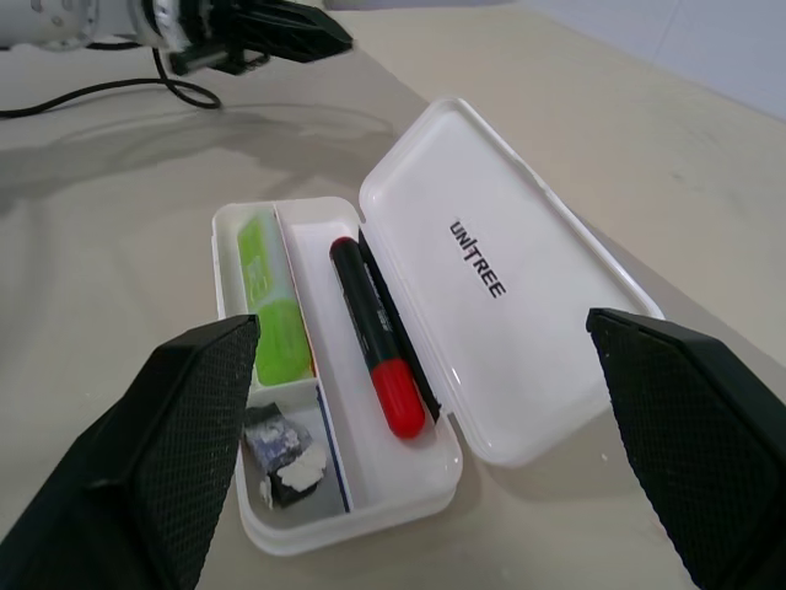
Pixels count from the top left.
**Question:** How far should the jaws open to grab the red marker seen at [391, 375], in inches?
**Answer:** 0.7in

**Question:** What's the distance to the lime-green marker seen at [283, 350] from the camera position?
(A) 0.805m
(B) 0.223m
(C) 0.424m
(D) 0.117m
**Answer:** B

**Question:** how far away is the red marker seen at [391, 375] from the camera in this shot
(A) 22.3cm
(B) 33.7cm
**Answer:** A

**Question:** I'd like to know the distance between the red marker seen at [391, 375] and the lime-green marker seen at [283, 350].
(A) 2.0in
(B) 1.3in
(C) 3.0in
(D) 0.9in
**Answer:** A

